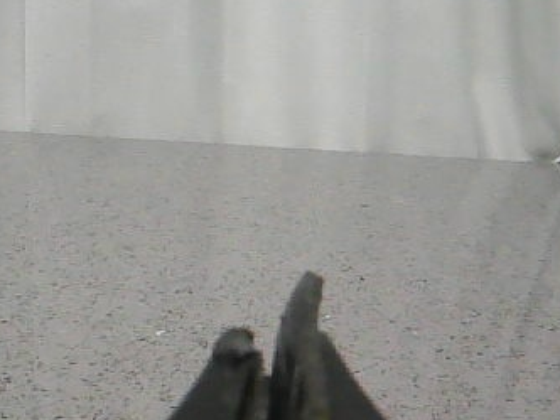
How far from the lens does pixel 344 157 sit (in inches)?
30.60

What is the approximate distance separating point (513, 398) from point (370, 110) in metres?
0.471

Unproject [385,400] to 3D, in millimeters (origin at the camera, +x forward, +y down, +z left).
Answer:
(346, 80, -44)

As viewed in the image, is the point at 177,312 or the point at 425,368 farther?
the point at 177,312

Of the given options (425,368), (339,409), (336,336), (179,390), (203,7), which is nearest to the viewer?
(339,409)

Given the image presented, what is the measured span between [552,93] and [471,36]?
0.314 feet

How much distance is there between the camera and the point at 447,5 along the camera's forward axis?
2.494 feet

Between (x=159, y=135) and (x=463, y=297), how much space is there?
1.363 ft

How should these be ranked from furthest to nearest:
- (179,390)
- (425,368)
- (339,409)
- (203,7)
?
(203,7)
(425,368)
(179,390)
(339,409)

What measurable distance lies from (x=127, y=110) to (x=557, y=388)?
0.526 m

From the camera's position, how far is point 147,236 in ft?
1.724

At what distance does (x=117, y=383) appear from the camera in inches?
13.65

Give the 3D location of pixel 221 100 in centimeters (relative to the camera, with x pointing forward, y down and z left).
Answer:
(78.5, -10.4, 5.5)

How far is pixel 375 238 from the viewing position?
1.804 feet

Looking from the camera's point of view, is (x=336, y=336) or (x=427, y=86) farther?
(x=427, y=86)

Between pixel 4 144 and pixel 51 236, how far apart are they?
26.4cm

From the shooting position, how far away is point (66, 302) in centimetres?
42.2

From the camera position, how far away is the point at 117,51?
0.767m

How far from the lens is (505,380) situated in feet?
1.217

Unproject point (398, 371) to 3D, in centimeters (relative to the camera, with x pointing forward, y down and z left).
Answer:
(37.2, 7.3, -5.3)

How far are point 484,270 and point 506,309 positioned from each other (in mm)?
59

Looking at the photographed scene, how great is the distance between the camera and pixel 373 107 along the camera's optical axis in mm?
791

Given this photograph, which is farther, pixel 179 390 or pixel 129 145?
pixel 129 145
